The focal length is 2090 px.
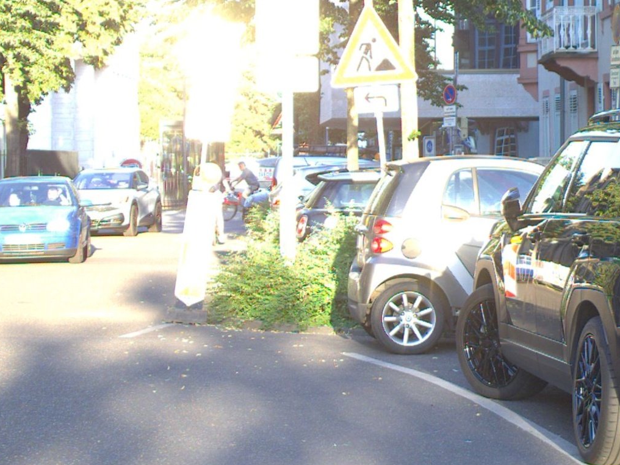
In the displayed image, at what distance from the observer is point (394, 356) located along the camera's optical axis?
16287 millimetres

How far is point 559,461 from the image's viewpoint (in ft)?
34.3

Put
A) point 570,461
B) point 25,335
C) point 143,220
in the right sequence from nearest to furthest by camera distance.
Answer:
1. point 570,461
2. point 25,335
3. point 143,220

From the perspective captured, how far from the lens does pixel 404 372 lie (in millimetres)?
14794

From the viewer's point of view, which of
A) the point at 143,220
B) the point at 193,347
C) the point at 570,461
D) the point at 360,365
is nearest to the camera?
the point at 570,461

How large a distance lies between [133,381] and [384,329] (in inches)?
145

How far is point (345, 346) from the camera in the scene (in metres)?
17.1

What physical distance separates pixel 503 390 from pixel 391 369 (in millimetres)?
2331

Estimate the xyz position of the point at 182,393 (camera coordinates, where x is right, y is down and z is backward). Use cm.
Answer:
(-81, 102, -1339)

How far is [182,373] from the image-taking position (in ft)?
48.1

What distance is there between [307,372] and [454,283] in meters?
1.95

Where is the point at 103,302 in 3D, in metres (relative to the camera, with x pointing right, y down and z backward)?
(-2.29, 0.77, -23.34)

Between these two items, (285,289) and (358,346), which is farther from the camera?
(285,289)

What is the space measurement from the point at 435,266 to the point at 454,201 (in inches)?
21.3

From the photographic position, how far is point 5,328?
62.8 ft

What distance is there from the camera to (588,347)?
1045cm

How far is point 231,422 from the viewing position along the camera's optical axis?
12.1m

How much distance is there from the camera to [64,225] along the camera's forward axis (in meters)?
33.4

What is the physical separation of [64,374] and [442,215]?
3.34 meters

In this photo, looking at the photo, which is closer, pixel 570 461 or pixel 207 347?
pixel 570 461

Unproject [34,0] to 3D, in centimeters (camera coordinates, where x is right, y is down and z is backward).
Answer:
(-608, -509, -4638)

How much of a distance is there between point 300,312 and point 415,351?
3153 millimetres
